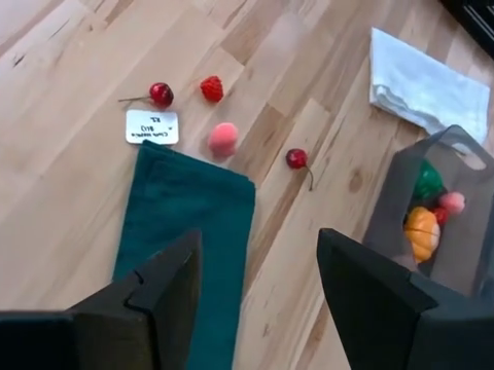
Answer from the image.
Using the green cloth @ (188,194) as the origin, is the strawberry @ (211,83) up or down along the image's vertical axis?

Up

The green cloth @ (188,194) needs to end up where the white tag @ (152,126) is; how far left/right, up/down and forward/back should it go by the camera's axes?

Left 1.4 inches; up 2.6 inches; forward 0.3 inches

